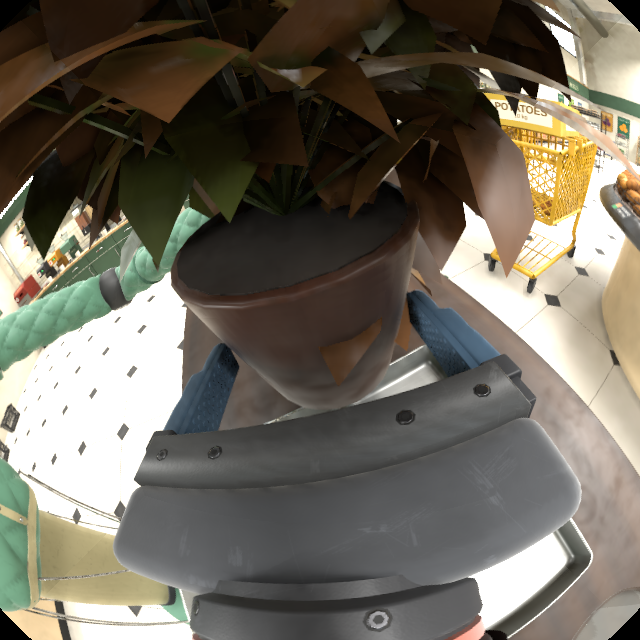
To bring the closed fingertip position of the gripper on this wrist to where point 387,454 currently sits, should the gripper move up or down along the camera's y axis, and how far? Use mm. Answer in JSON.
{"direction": "down", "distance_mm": 21}

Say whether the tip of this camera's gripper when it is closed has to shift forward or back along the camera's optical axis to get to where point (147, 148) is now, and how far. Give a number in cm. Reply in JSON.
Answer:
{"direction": "back", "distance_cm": 10.0}

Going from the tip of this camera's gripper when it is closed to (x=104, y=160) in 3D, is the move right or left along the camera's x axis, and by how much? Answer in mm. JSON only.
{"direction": "left", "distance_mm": 102}

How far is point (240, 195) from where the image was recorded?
0.065 m

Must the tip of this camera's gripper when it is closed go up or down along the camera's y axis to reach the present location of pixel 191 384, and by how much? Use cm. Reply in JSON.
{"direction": "down", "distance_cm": 2.5}

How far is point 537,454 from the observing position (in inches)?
1.30

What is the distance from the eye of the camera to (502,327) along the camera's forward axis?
0.249 meters

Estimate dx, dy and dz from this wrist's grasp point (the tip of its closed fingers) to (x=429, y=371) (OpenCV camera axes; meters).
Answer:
(0.110, 0.044, 0.086)

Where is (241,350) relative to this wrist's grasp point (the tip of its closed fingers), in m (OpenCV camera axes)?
(-0.038, 0.008, -0.028)

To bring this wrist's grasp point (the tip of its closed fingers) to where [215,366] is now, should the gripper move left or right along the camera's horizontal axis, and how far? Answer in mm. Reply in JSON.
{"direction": "left", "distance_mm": 55}

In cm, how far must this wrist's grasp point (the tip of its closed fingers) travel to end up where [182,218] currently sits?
38.8

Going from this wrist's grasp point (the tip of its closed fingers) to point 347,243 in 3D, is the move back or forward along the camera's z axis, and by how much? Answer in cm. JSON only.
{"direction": "back", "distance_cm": 5.4}

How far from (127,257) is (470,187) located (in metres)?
0.207

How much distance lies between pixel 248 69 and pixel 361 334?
150 millimetres

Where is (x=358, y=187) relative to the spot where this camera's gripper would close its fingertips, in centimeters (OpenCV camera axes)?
(2.0, -7.2, -3.8)

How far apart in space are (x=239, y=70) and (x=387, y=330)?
0.156 meters

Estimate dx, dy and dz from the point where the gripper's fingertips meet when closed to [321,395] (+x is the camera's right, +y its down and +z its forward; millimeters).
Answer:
(2, 41, 10)

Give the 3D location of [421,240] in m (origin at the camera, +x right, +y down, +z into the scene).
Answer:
(0.066, -0.052, 0.155)

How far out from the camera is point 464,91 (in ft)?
0.228

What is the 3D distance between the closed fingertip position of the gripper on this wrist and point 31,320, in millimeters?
634
